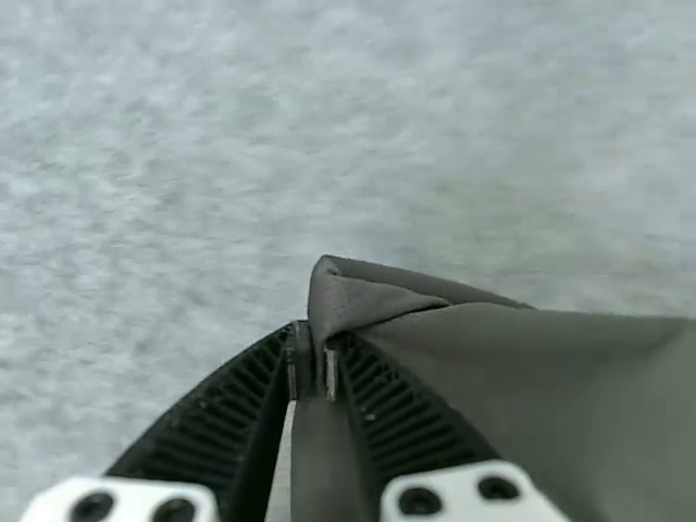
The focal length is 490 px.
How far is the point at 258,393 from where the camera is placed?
0.336ft

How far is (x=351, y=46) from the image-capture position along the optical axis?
0.218 m

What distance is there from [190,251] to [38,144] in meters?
0.072

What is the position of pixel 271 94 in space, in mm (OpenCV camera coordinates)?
(-28, -70, 213)

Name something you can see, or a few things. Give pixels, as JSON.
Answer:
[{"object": "shirt", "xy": [510, 369]}]

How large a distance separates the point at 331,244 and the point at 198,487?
15.1 centimetres

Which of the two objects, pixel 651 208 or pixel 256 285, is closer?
pixel 256 285

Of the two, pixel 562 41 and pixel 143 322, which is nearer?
pixel 143 322

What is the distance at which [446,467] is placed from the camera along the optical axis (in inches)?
3.23

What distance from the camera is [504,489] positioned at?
7.7 cm

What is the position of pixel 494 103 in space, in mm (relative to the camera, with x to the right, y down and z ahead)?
(74, -71, 232)

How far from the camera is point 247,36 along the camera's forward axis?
21.0 centimetres

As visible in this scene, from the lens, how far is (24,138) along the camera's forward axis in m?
0.197

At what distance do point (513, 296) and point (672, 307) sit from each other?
0.090 metres

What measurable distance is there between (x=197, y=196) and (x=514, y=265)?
0.151m

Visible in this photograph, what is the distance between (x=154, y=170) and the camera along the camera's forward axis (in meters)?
0.206

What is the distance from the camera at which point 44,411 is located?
20.2 cm

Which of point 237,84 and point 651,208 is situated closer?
point 237,84
